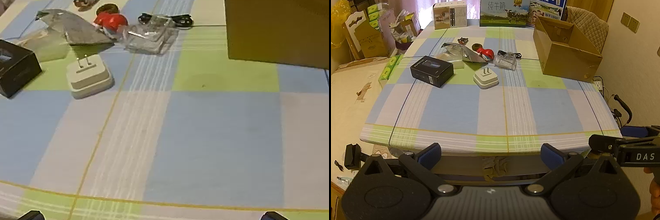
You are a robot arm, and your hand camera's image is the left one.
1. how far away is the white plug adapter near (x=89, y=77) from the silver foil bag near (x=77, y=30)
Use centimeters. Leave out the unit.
13.3
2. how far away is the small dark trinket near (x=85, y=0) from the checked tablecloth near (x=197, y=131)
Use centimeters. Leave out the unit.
43.4
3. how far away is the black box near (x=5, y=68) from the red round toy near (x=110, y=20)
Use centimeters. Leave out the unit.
19.7
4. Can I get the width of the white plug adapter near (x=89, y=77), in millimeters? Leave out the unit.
59
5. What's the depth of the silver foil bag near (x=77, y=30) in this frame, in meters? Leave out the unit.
0.534
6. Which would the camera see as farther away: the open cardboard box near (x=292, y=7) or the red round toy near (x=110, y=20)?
red round toy
